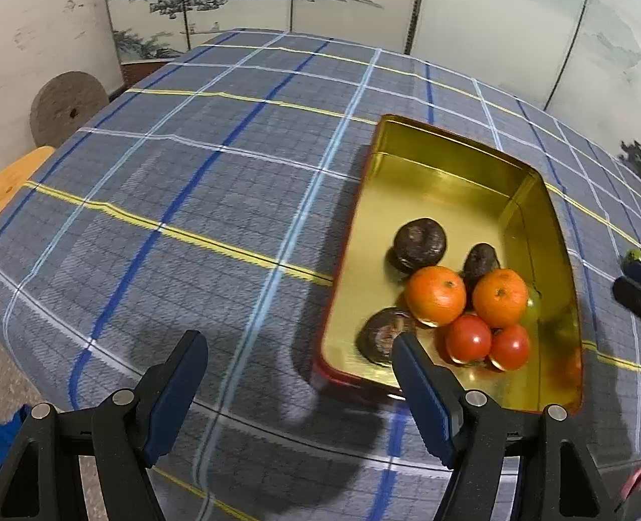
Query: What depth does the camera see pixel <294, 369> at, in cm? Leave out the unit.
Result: 17.6
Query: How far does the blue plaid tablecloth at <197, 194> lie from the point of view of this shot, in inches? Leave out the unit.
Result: 9.6
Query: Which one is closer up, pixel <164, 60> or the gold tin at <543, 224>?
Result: gold tin at <543, 224>
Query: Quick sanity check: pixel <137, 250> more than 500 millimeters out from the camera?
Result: No.
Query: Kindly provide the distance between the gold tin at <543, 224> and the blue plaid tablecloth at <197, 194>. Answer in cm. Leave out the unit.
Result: 31.3
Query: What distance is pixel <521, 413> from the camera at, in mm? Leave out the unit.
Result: 68
